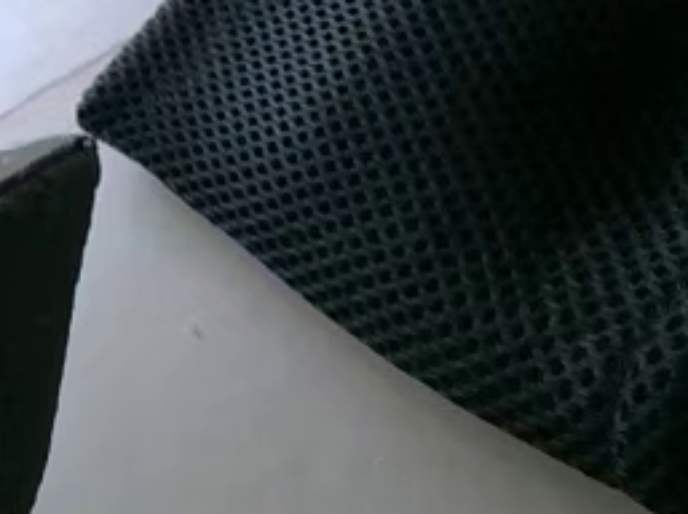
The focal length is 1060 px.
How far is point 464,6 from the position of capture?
0.567ft

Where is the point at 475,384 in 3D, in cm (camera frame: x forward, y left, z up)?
(14.9, -1.8, -1.7)

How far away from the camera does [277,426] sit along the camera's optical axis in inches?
7.05

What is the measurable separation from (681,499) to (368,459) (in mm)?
54

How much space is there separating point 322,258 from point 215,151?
0.035 meters

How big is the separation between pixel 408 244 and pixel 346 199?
1.5 cm

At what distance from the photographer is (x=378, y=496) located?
166mm

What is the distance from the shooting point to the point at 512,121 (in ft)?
0.524

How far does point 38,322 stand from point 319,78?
0.105 m

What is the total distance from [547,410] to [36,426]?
0.241 feet

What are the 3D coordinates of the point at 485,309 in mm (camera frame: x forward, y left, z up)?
(150, -20, -7)

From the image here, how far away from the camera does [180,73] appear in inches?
8.02

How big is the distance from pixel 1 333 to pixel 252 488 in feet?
0.336

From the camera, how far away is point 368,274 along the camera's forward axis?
0.164 metres

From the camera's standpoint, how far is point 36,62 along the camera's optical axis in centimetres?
25.6

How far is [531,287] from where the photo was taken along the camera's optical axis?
0.483 ft

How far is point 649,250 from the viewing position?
140mm

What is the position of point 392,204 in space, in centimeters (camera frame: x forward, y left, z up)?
(16.5, -0.8, 0.8)
